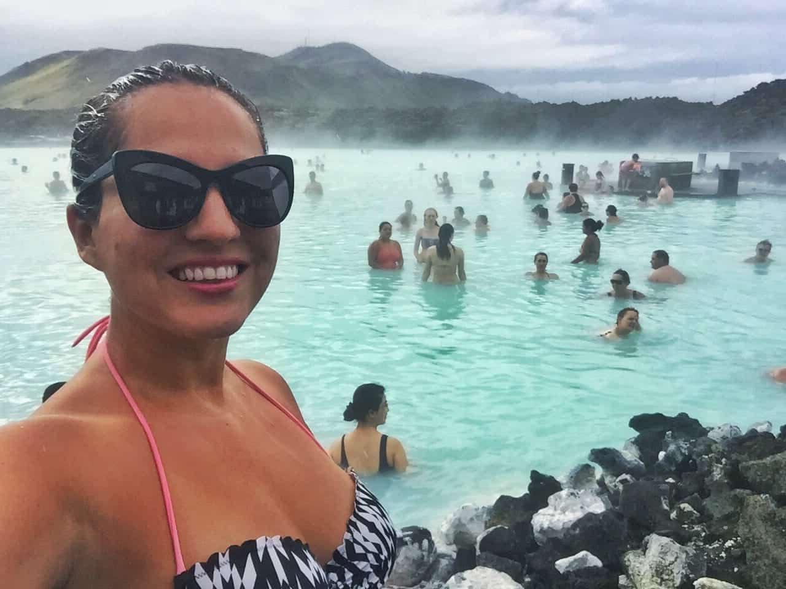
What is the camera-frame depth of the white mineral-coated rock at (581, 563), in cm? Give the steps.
Edges: (554, 567), (600, 559)
Actual span across the view ≈ 21.8 cm
Span in pixels = √((600 - 554)² + (567 - 559)²) = 47 px
Focal length ≈ 710 px
Depth = focal length × actual span / span in pixels = 710 × 21.8 / 47 = 329.3 cm
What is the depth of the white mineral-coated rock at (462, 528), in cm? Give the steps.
Edges: (442, 527), (486, 527)
Actual span across the view ≈ 25.0 cm
Span in pixels = 486 - 442 = 44 px
Depth = focal length × actual span / span in pixels = 710 × 25.0 / 44 = 403.4 cm
